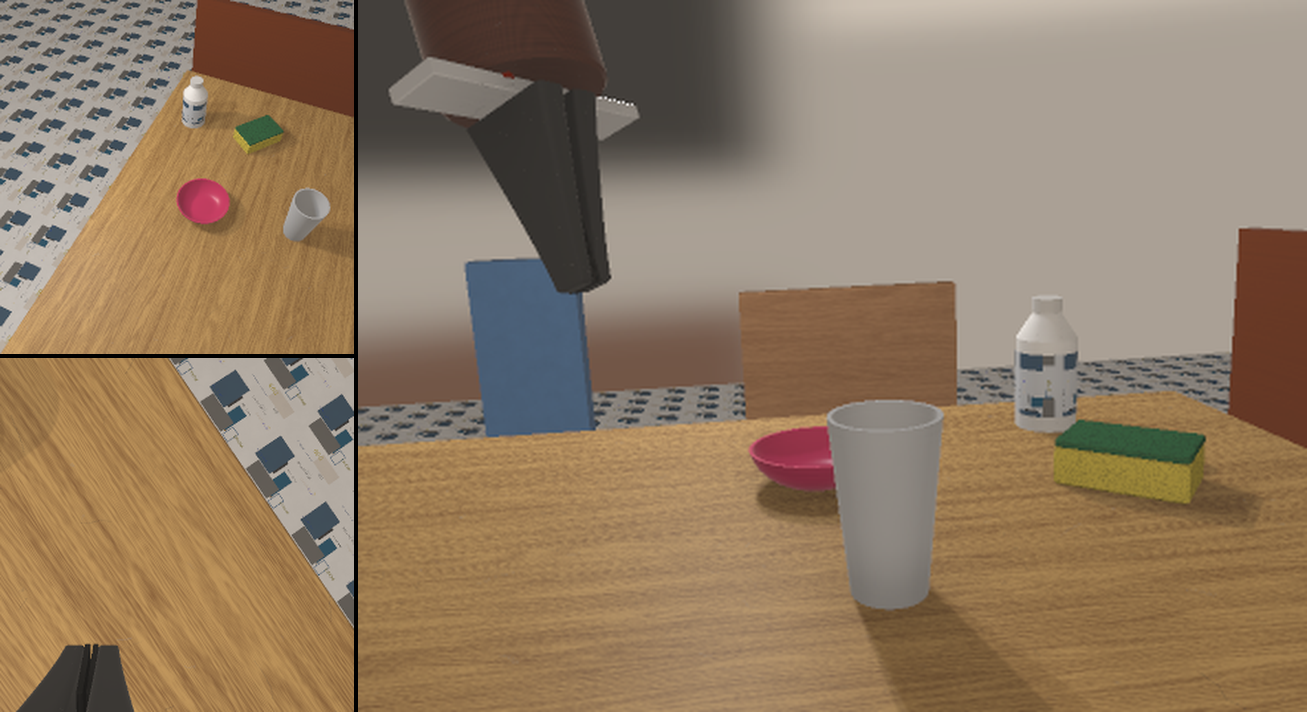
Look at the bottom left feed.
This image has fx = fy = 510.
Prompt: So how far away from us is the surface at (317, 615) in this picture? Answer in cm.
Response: 37.2 centimeters

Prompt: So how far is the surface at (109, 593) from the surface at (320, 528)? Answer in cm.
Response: 112.6 centimeters

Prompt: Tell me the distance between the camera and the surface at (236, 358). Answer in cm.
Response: 140.1 centimeters

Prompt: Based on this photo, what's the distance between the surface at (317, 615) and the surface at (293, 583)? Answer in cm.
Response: 2.9 centimeters

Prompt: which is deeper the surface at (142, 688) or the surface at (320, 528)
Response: the surface at (320, 528)

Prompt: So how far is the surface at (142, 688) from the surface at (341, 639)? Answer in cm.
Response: 14.7 centimeters

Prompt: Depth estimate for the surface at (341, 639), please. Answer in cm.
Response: 37.3 centimeters

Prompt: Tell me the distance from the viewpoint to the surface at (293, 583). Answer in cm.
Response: 37.2 centimeters

